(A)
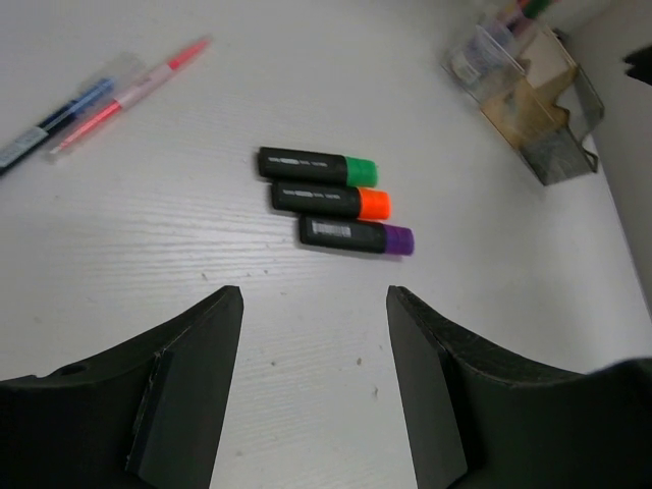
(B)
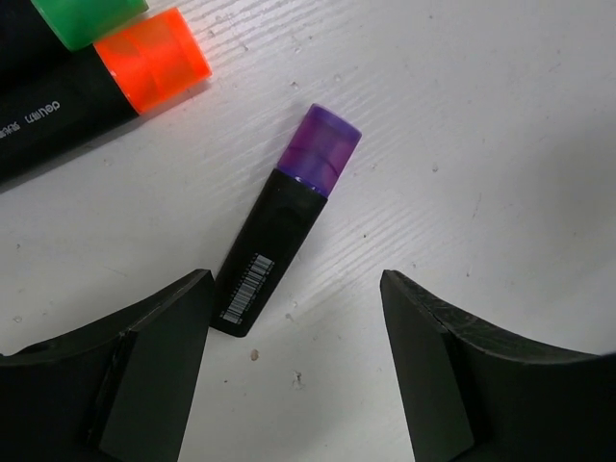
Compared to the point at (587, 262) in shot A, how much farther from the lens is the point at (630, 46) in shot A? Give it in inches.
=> Relative to the camera, the point at (630, 46) in shot A is deeper than the point at (587, 262) in shot A by 5.7 inches.
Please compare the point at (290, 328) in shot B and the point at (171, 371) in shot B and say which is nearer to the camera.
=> Out of the point at (290, 328) in shot B and the point at (171, 371) in shot B, closest to the camera is the point at (171, 371) in shot B.
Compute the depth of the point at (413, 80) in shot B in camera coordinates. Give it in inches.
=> The distance from the camera to the point at (413, 80) in shot B is 7.1 inches.
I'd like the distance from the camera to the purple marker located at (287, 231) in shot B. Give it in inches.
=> The purple marker located at (287, 231) in shot B has a depth from the camera of 6.3 inches.
